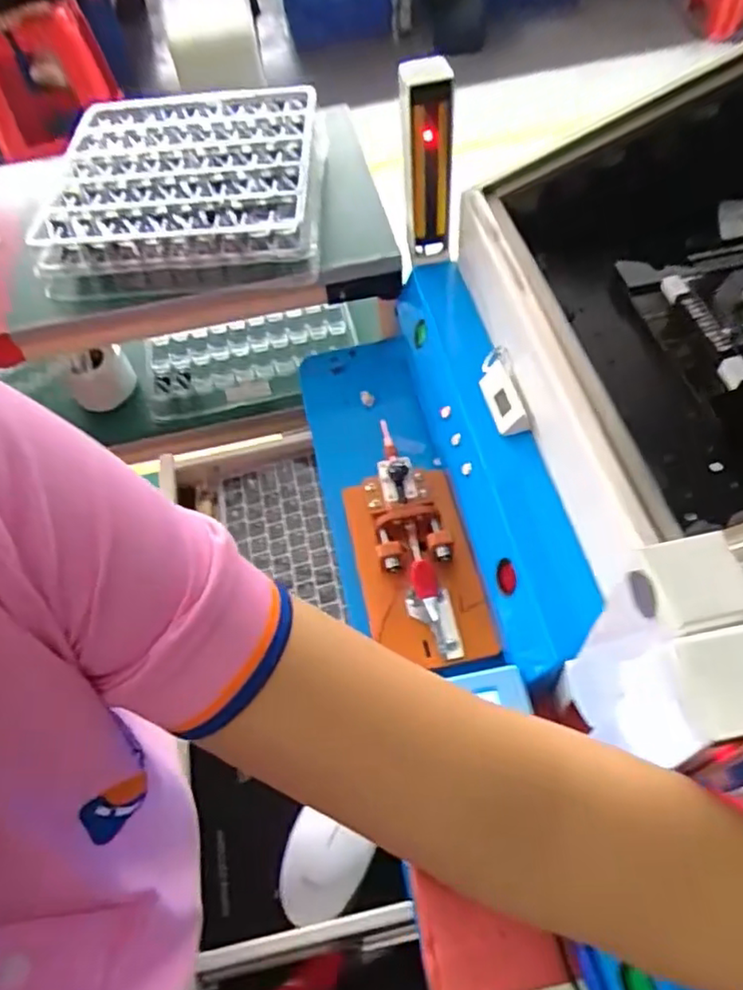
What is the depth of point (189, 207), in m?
0.606
